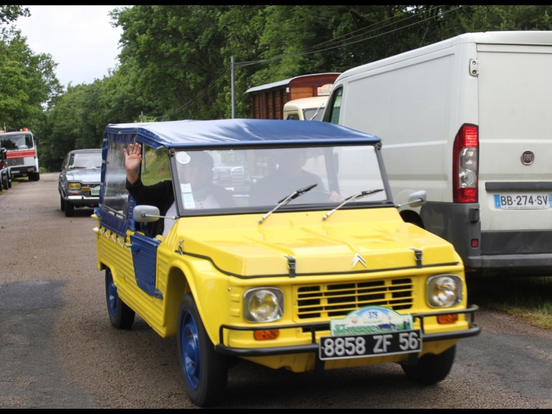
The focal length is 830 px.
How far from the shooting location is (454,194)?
7732 millimetres

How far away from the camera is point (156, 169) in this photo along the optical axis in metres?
6.52

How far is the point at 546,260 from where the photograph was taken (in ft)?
25.8

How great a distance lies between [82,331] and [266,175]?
2.79 m

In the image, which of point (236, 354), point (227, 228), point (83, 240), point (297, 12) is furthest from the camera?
point (297, 12)

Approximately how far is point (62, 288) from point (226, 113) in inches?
1864

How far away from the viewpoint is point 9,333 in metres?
7.65

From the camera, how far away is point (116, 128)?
7340mm

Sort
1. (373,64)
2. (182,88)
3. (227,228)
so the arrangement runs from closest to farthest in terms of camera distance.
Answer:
(227,228) < (373,64) < (182,88)

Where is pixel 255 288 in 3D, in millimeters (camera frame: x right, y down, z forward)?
(-114, 457, 4644)

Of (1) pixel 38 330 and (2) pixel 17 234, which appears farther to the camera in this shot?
(2) pixel 17 234

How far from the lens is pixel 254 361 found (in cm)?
473

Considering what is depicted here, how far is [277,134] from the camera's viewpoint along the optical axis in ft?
20.6

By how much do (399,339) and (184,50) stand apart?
184 feet

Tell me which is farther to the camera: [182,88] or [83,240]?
[182,88]

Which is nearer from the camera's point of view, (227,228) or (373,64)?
(227,228)

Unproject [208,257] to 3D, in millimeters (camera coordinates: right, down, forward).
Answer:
(-414, 308, 5064)

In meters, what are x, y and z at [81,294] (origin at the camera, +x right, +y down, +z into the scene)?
(-2.29, 1.03, 9.74)

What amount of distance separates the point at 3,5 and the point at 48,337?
925 inches

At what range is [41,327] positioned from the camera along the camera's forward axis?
7.89m

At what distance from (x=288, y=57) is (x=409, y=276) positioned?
30.2m

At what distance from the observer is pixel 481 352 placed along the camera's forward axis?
666 centimetres

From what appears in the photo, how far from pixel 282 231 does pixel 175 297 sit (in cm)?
85
